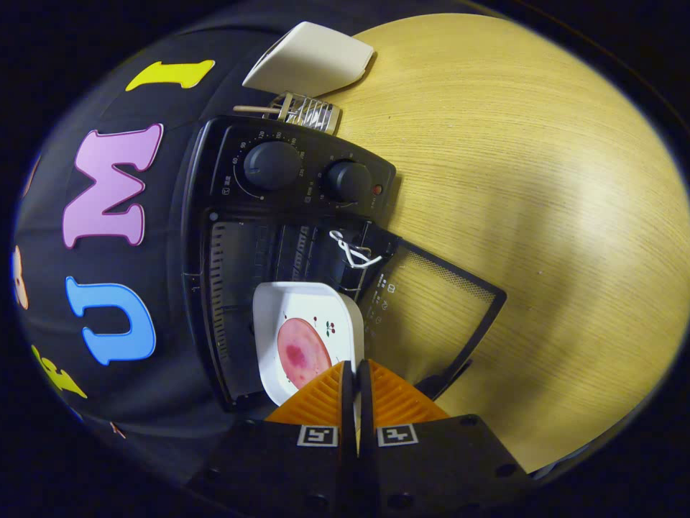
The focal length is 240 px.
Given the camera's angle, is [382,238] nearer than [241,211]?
No

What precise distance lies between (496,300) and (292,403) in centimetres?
17.2

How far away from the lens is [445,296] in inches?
7.79

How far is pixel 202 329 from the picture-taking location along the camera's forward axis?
155mm

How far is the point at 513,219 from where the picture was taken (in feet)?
0.494

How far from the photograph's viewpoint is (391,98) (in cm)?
21.8

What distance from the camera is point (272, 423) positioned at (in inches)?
2.48

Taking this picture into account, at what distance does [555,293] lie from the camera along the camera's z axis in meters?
0.125

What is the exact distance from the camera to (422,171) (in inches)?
8.08

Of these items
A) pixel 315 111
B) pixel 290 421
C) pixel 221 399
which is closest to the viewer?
pixel 290 421

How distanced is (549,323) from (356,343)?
15.5 centimetres

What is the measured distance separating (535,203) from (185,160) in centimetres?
71.0

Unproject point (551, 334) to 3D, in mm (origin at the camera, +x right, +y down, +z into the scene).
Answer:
(166, 68, 125)

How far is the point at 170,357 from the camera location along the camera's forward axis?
0.560 m

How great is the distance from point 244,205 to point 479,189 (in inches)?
7.15

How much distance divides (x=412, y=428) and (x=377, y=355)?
216 mm

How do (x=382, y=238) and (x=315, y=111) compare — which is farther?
(x=315, y=111)

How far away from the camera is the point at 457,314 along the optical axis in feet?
0.621

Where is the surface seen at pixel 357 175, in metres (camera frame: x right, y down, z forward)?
(0.008, -0.070, 0.162)

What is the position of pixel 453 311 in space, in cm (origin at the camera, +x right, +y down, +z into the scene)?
(9.7, 5.4, 19.2)

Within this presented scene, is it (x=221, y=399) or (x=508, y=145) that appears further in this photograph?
(x=221, y=399)

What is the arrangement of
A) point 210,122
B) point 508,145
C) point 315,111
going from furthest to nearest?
point 315,111 → point 508,145 → point 210,122

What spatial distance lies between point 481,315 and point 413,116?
0.239 metres
